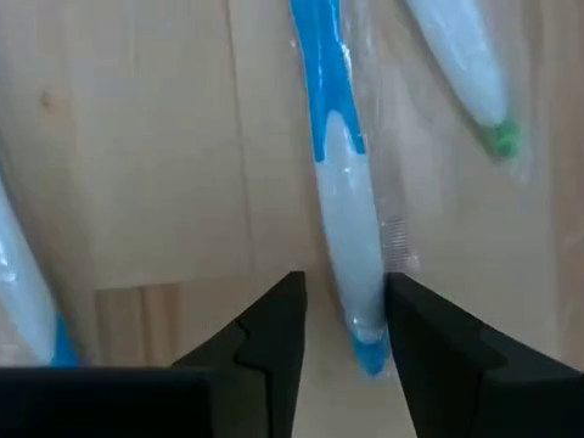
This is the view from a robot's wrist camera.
Using depth, how far is the surface at x=117, y=251 from the surface at x=147, y=284, in cm?
Answer: 1.2 cm
Guess how far the surface at x=360, y=217 is from the lens.
[A] 10.1 cm
[B] 34.8 cm
[C] 18.7 cm
Answer: [A]
Along the viewing direction, how far away is the surface at x=229, y=100?
[A] 69.3 cm
[B] 36.9 cm
[C] 10.4 cm
[D] 19.6 cm
Answer: [C]
How far is the surface at x=189, y=119 from where the picture was taken?
[A] 2.5 cm
[B] 10.4 cm
[C] 5.1 cm
[D] 21.5 cm
Answer: [B]
How much is the distance from the surface at x=189, y=119 to the surface at x=382, y=125?
[A] 8.9 cm
[B] 5.1 cm
Answer: [B]
